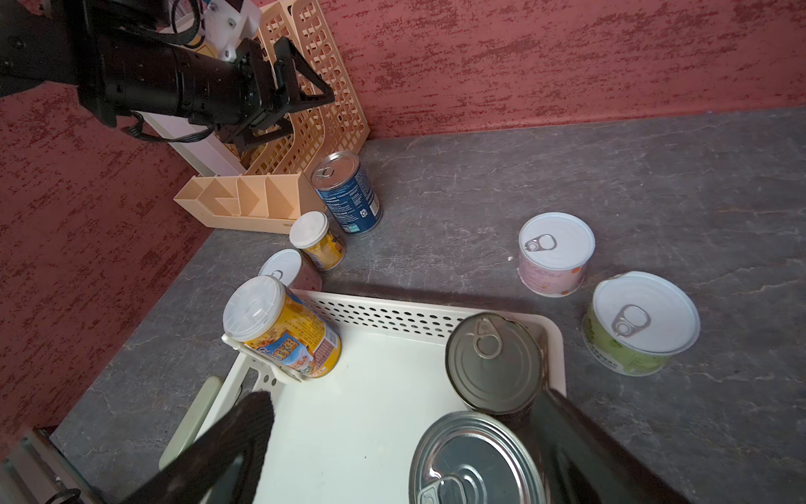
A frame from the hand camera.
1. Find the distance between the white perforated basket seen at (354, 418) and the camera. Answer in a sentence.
Looking through the camera, the white perforated basket seen at (354, 418) is about 333 millimetres away.
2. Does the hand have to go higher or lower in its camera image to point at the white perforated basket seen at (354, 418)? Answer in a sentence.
In the wrist camera image, pointing straight at the white perforated basket seen at (354, 418) requires the gripper to move down.
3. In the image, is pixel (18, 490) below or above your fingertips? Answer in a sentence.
In the image, pixel (18, 490) is below the fingertips.
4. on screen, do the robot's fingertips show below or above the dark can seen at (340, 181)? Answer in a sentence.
The robot's fingertips appear below the dark can seen at (340, 181) in the image.
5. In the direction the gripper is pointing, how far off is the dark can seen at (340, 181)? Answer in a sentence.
Counting only the direction the gripper points, the dark can seen at (340, 181) is ahead of the jaw tips by 364 millimetres.
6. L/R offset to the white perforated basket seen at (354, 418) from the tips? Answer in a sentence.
Measured left/right from the fingertips, the white perforated basket seen at (354, 418) sits 54 millimetres left.
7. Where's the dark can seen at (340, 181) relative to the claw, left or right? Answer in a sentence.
Aligning the TCP with the dark can seen at (340, 181) requires a shift to the left.
